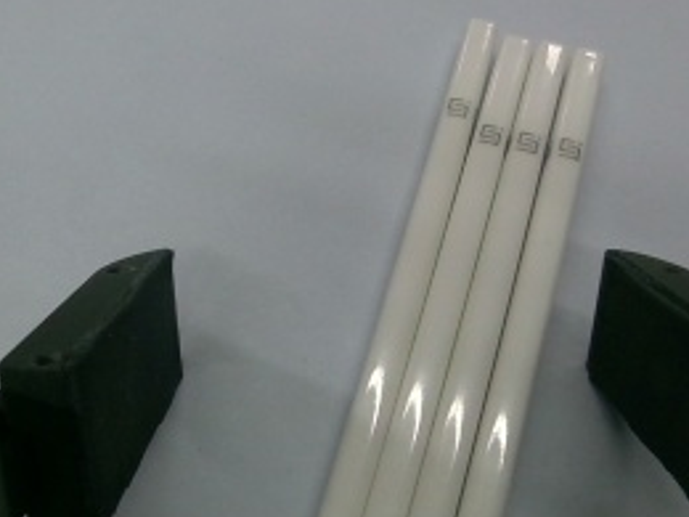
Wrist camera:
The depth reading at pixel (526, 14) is 146 millimeters.
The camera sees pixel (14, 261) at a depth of 113 millimeters.
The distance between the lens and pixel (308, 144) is 126 millimeters.
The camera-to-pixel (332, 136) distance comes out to 128 millimeters.
